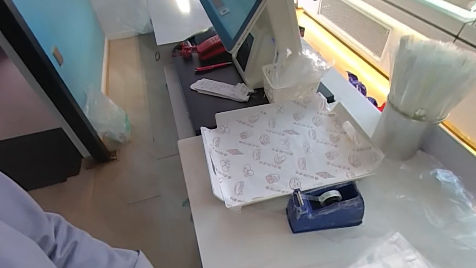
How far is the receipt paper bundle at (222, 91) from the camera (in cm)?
79.2
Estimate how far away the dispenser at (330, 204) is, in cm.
49.6
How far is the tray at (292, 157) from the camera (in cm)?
63.2
